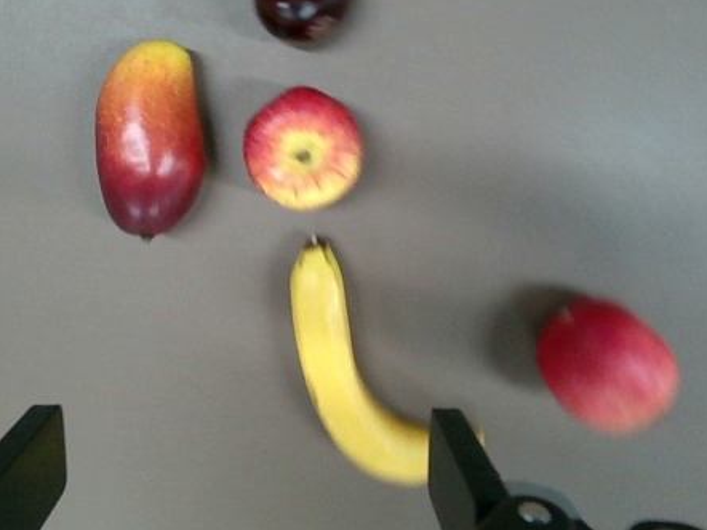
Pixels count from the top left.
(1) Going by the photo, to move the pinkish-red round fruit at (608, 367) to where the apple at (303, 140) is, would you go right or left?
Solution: Left
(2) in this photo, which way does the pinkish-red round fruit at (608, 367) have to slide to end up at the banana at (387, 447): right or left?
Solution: Left
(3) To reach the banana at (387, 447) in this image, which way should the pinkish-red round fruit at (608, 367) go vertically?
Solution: Down
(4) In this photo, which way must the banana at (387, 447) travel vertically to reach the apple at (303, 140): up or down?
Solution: Up
